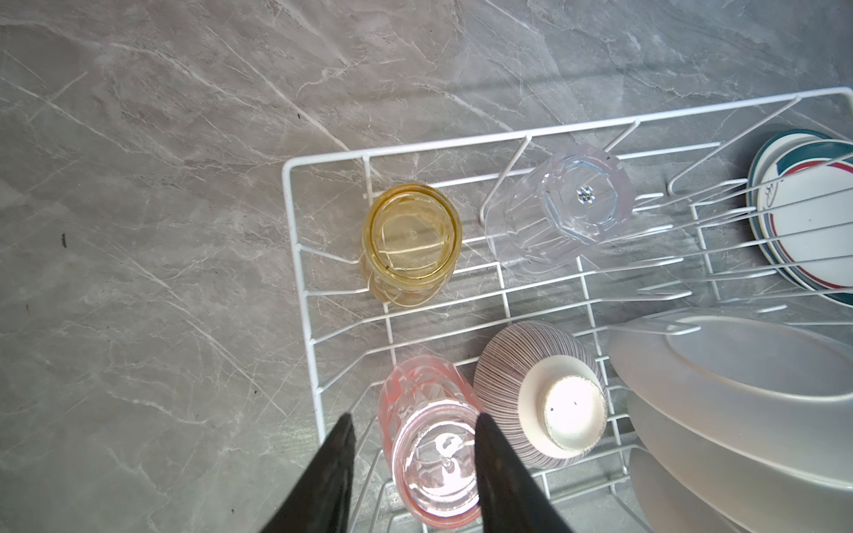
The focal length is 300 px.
Input: Along the gripper's pointing direction, would the plate seen at (x=753, y=382) lie beyond a 40 millimetres advance?
[1] No [2] Yes
Output: 2
Input: how far forward must the claw go to be level with the dish rack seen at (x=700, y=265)
[1] 469 millimetres [2] 114 millimetres [3] 231 millimetres
Output: 3
Input: What's the sideways correction so the jaws line up with the dish rack?
[1] 322 millimetres left [2] 322 millimetres right
Output: 2
Input: What lateral correction lines the TCP up with the plate seen at (x=753, y=382)?
[1] 229 millimetres right [2] 229 millimetres left
Output: 1
